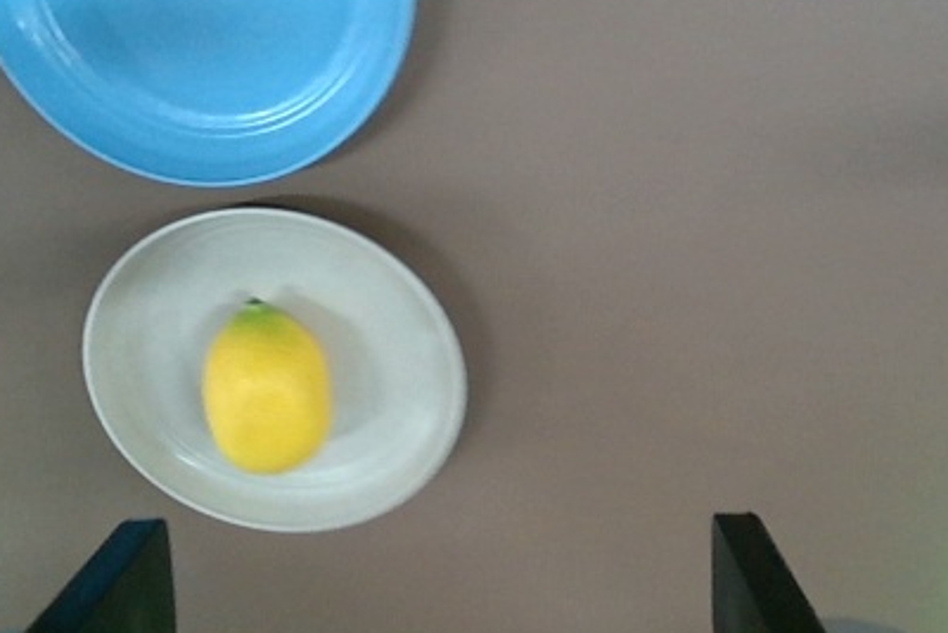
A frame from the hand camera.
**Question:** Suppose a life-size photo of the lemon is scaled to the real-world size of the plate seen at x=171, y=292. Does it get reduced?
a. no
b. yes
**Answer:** a. no

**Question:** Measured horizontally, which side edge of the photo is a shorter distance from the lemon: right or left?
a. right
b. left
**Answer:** b. left

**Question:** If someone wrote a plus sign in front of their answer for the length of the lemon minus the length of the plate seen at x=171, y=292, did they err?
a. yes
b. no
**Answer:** a. yes

